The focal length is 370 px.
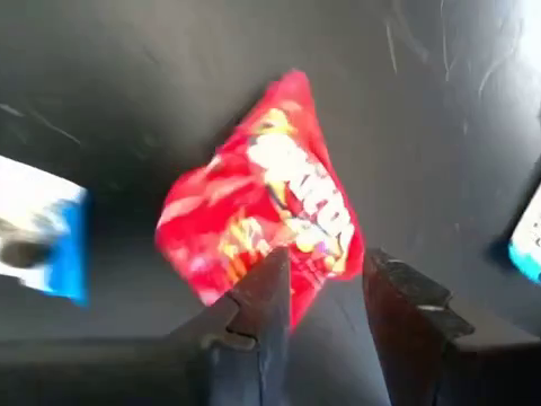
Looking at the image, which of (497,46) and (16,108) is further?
(497,46)

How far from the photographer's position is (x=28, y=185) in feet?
0.355

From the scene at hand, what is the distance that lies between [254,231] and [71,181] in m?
0.057

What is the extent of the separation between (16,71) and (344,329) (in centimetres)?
14.9

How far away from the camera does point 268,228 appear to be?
0.366 ft

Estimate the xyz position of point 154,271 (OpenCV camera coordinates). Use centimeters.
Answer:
(-3.9, 2.3, 12.8)

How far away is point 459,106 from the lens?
0.157 meters

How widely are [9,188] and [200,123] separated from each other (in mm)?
57

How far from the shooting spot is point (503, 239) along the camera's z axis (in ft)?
0.610

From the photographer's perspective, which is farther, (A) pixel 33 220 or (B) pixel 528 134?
(B) pixel 528 134

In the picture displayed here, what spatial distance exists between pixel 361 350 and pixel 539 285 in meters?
0.124

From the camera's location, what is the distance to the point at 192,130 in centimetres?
12.2

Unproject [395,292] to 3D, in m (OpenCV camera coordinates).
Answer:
(0.028, 0.020, 0.081)

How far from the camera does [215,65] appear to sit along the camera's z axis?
0.120m

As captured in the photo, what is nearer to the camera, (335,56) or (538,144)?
(335,56)

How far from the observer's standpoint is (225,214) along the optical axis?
11.2 centimetres

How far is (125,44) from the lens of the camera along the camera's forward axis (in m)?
0.110

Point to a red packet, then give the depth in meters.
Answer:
(264, 214), 0.111 meters
